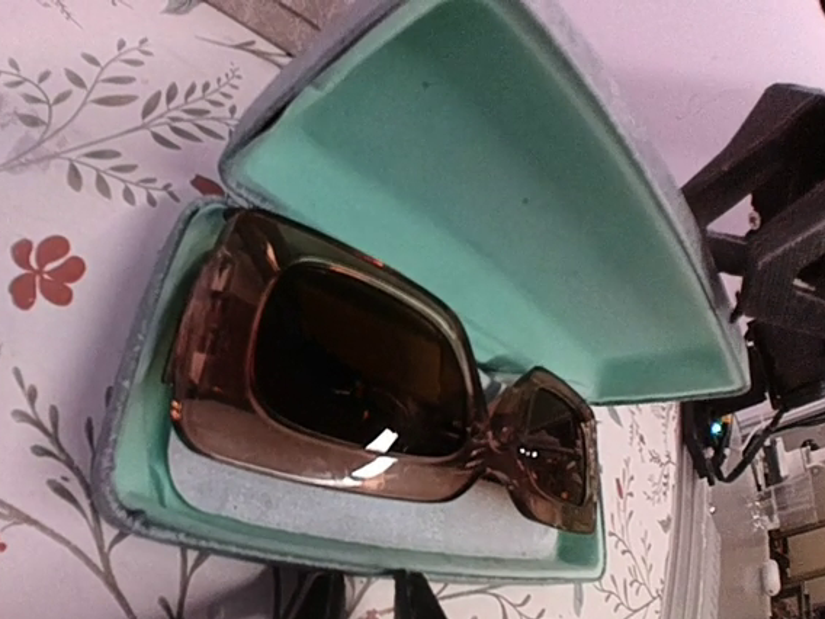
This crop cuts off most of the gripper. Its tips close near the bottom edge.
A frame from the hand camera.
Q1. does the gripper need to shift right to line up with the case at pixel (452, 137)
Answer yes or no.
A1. yes

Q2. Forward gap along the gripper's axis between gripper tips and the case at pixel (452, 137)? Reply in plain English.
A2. To be level with the case at pixel (452, 137), the gripper must still advance 3.2 centimeters.

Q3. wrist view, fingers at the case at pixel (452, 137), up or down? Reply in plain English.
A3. In the wrist camera frame, the gripper points at the case at pixel (452, 137) by going up.

